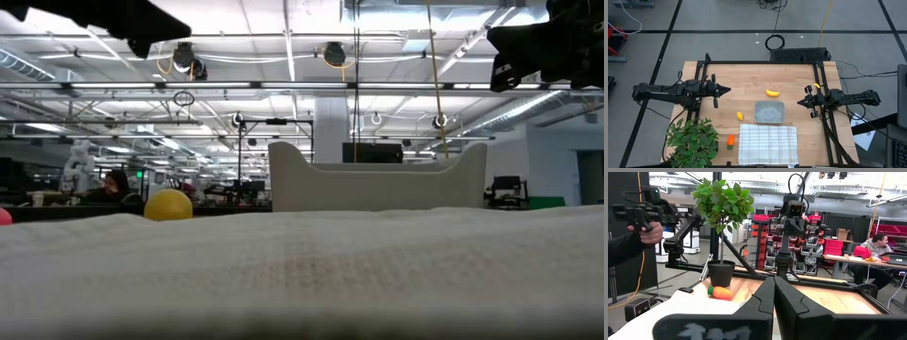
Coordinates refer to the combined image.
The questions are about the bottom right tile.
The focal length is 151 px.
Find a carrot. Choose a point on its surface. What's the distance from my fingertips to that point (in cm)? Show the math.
Where the fingertips would meet: pixel (773, 281), depth: about 10.9 cm
Carrot: pixel (720, 292), depth: about 54.9 cm
Ahead = object depth - fingertip depth = 54.9 - 10.9 = 44.0 cm
Right of the fingertips: about -14.9 cm
Down from the fingertips: about 11.3 cm
Straight-line distance = sqrt(ahead^2 + right^2 + down^2) = sqrt(44.0^2 + (-14.9)^2 + 11.3^2) = 47.8 cm
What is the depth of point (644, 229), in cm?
46.2
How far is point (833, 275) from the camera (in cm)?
243.9
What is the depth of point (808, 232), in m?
0.553
